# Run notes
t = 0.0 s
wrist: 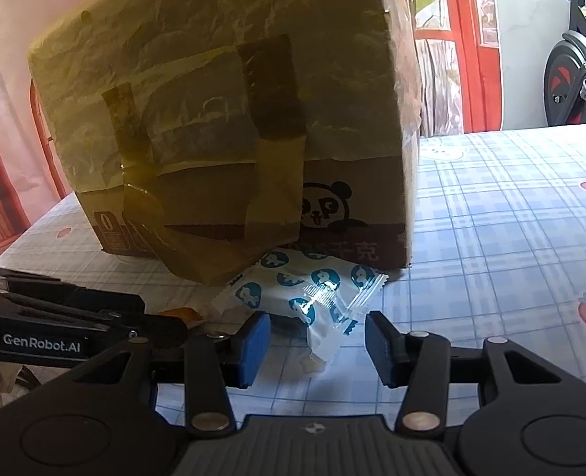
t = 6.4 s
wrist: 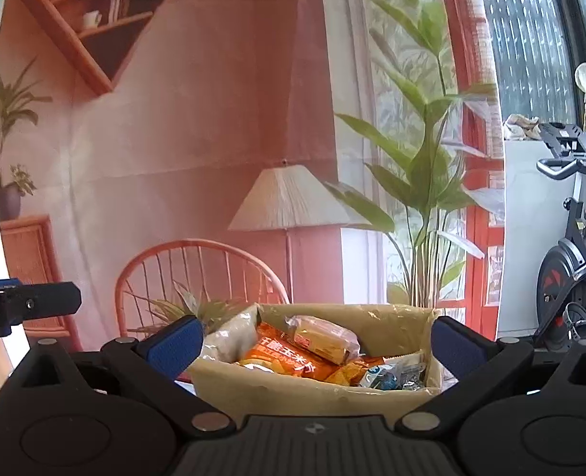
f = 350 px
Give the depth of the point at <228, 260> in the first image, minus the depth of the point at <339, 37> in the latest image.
-425 millimeters

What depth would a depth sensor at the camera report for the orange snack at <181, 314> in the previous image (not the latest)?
Around 223 millimeters

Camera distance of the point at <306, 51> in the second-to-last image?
Around 158 millimeters

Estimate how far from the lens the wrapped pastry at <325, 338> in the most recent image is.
Around 463 millimeters

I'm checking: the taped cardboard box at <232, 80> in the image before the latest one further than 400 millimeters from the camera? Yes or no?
No

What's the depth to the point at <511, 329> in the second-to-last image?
Around 159 millimeters

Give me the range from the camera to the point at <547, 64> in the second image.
Around 1453 millimeters

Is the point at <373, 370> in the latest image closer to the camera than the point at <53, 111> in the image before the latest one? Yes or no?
No

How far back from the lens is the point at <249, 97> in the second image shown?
Around 657 millimeters

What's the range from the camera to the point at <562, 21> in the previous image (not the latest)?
Around 1009 millimeters

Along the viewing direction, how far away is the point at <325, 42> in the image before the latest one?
Around 152 millimeters

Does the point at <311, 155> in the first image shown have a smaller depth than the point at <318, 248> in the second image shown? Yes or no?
Yes

